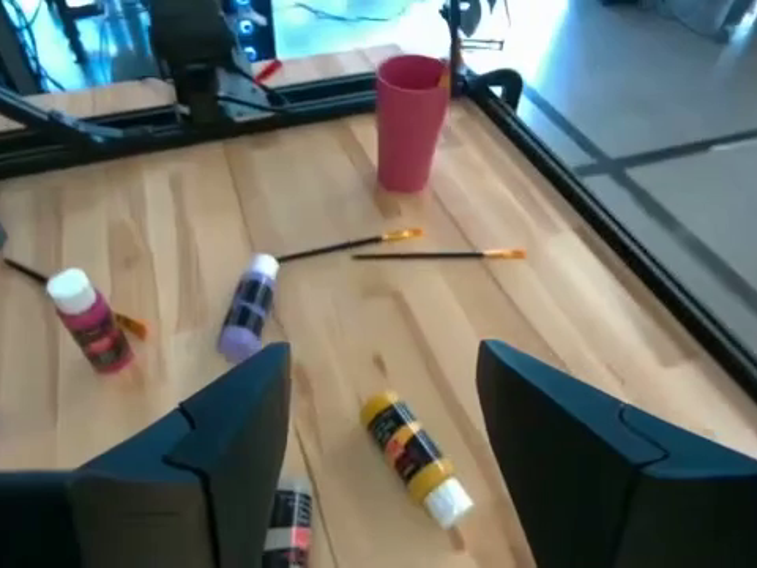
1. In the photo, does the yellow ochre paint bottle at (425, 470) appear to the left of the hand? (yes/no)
No.
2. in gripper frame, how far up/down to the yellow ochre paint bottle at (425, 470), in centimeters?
18.6 down
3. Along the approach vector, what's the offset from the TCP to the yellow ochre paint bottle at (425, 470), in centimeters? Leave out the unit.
18.2
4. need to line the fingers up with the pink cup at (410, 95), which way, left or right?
right
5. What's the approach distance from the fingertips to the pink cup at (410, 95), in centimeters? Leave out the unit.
41.9
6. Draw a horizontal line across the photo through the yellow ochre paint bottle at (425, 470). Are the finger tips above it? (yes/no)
Yes.
